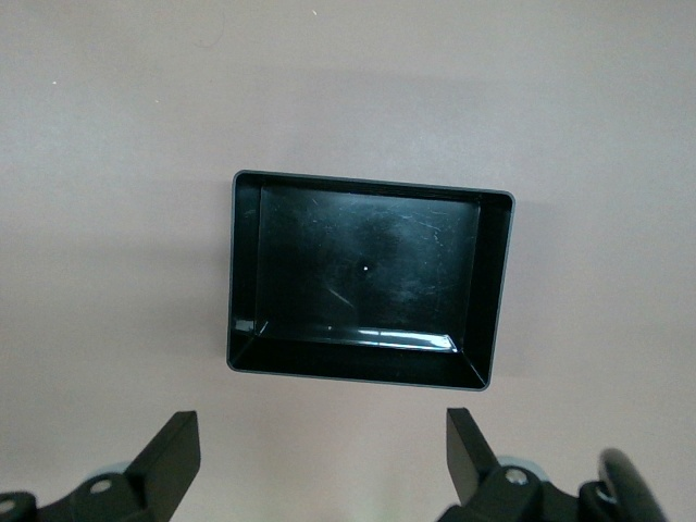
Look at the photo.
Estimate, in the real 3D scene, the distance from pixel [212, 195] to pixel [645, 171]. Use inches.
23.2 inches
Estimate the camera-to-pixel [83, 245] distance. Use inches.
23.5 inches
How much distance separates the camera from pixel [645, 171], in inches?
22.1 inches
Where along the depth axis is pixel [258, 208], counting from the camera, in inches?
22.5 inches
